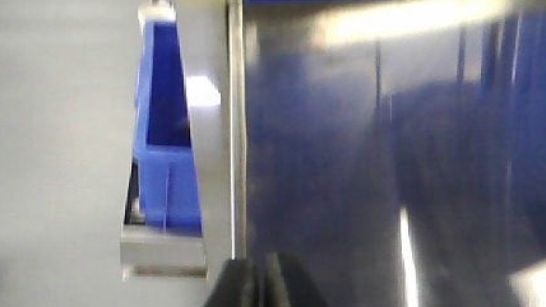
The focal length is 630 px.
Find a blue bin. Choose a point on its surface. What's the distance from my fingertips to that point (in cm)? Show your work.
Where the fingertips would meet: at (259, 299), depth ≈ 12.0 cm
Blue bin: at (170, 194), depth ≈ 91.7 cm
Ahead = object depth - fingertip depth = 91.7 - 12.0 = 79.7 cm
Right of the fingertips ≈ -12.8 cm
Down from the fingertips ≈ 4.5 cm
Straight-line distance = √(ahead² + right² + down²) = √(79.7² + (-12.8)² + 4.5²) = 80.8 cm
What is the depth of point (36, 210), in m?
1.385
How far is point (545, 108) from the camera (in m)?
0.459
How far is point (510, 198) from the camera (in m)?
0.394
